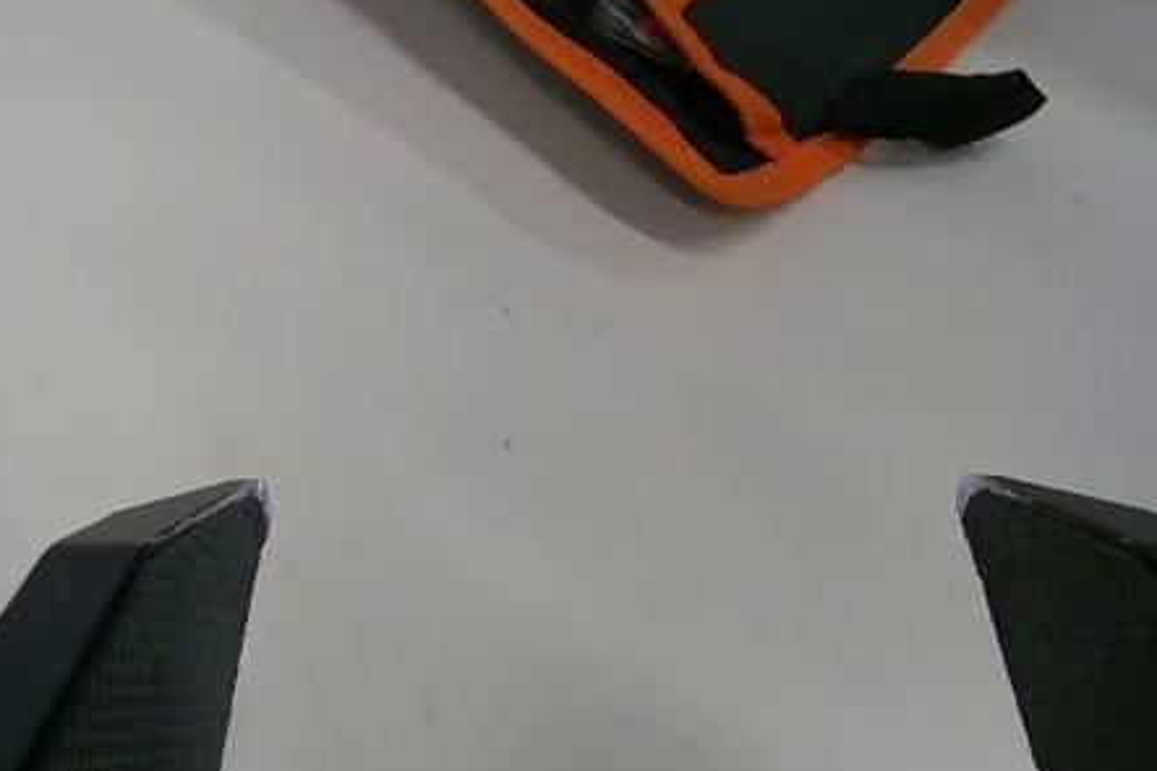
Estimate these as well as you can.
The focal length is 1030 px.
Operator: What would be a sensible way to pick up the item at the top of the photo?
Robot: Pinch its fabric edge gently
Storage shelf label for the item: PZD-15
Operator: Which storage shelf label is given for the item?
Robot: The storage shelf label is PZD-15.
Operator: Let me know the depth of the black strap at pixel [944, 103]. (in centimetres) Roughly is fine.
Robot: around 22 centimetres
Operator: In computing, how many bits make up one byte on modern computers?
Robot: Eight bits
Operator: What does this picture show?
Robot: A black fabric item with orange trim and a short black strap lies on a white surface, with two dark gripper jaws at the lower corners.
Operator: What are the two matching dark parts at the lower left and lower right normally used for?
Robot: They are used to grip and hold objects.
